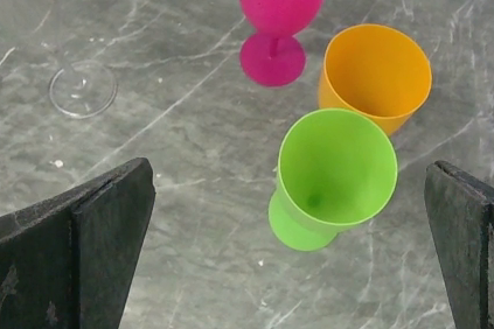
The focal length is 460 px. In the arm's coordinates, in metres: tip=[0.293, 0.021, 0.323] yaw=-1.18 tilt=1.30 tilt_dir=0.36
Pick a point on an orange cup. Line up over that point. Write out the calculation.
Orange cup: at (376, 75)
Where the gripper would land: (265, 265)
Error right in the image: about 0.086 m
Error up in the image: about 0.148 m
Image right, in the arm's axes = (cos(yaw), sin(yaw)) = (cos(-1.18), sin(-1.18)) = (0.381, -0.925)
Image up, in the arm's axes = (-sin(yaw), cos(yaw)) = (0.925, 0.381)
Move = error right * image right + error up * image up = 0.086 * (0.381, -0.925) + 0.148 * (0.925, 0.381) = (0.170, -0.023) m
Goal = tip + move = (0.293, 0.021) + (0.170, -0.023) = (0.463, -0.002) m
Distance to move = sqrt(0.170^2 + (-0.023)^2) = 0.172 m
Lined up to begin with (within 0.02 m)? 0.172 >= 0.02, so no
